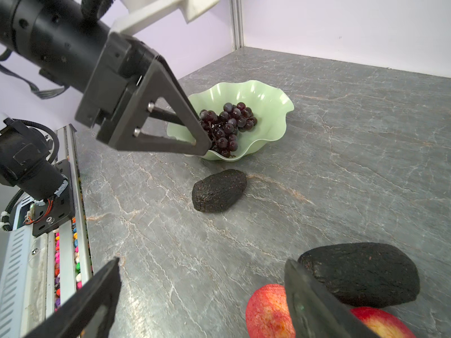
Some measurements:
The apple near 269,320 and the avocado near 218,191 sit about 139 mm from each other.
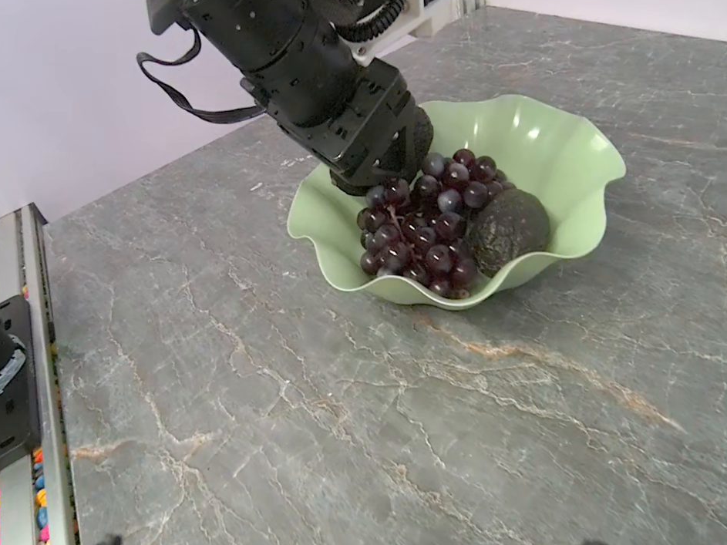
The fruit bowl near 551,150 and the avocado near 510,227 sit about 114 mm from each other.
